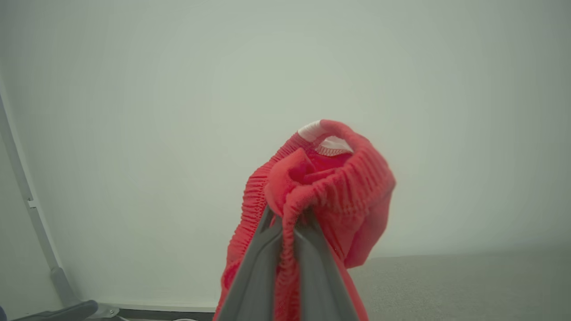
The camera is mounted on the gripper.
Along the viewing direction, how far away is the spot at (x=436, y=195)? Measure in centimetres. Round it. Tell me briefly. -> It's roughly 62cm from the lens.
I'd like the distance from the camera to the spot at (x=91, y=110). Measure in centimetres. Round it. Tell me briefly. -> It's roughly 64cm from the lens.
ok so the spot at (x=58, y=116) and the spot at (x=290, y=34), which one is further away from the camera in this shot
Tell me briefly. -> The spot at (x=58, y=116) is further.
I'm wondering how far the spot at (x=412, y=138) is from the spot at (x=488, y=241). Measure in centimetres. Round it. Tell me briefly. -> The distance is about 41cm.
